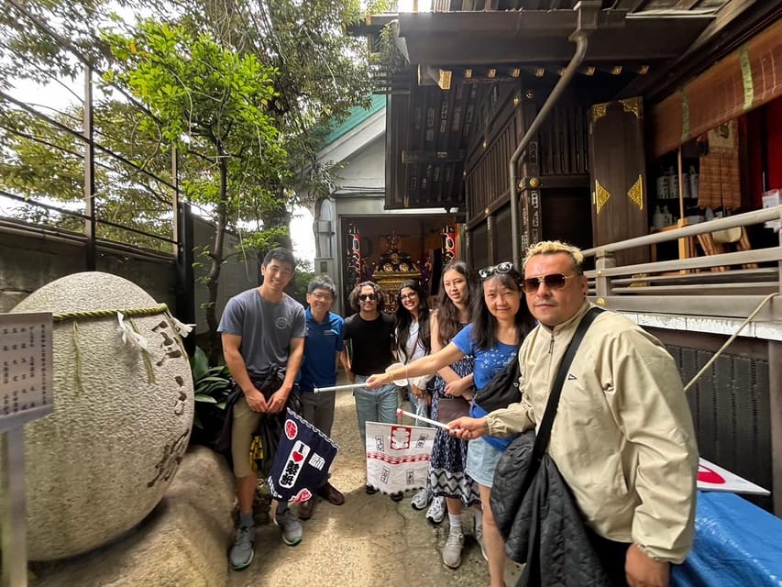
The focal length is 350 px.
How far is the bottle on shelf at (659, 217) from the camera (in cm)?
460.5
